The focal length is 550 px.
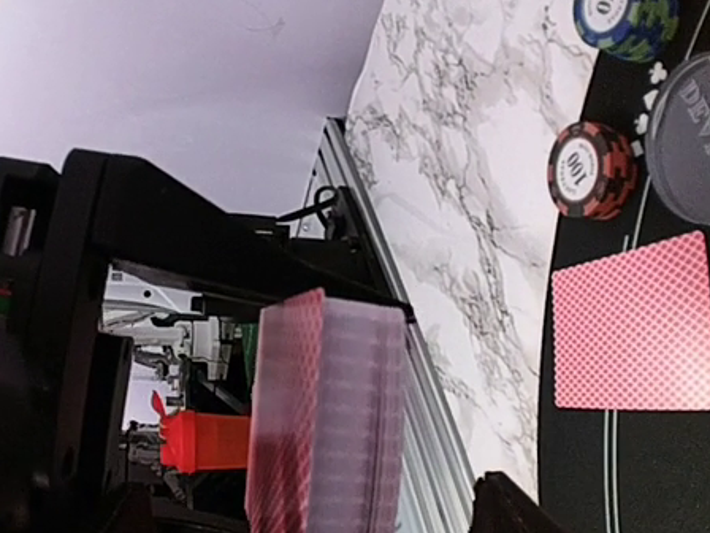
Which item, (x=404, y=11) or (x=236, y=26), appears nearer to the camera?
(x=404, y=11)

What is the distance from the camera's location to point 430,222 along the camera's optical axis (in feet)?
1.24

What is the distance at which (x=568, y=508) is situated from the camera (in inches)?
8.70

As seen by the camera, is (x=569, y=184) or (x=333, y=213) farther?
(x=333, y=213)

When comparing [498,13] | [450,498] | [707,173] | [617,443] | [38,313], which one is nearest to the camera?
[38,313]

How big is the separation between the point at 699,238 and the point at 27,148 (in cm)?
66.7

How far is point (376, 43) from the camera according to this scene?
1.597 feet

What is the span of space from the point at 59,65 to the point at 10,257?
0.53 meters

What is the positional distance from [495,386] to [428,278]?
0.10m

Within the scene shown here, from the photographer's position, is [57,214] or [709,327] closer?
[57,214]

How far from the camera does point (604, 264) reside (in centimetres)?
21.6

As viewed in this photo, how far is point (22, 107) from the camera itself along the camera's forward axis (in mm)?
528

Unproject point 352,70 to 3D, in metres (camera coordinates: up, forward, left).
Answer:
(0.222, 0.595, 0.001)

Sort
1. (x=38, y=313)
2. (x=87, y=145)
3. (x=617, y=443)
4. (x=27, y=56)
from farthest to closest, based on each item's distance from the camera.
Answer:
(x=87, y=145) → (x=27, y=56) → (x=617, y=443) → (x=38, y=313)

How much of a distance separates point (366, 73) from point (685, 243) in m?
0.39

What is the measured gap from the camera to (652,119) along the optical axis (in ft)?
0.60

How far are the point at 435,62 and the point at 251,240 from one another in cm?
31.1

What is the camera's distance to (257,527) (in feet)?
0.38

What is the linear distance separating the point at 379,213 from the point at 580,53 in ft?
0.83

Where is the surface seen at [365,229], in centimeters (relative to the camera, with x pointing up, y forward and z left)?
(3.3, 49.0, -0.9)

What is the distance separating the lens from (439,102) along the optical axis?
1.210 feet

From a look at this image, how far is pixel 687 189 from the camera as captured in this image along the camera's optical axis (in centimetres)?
16.8

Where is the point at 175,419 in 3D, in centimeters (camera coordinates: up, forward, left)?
(-21.9, 72.5, 25.0)
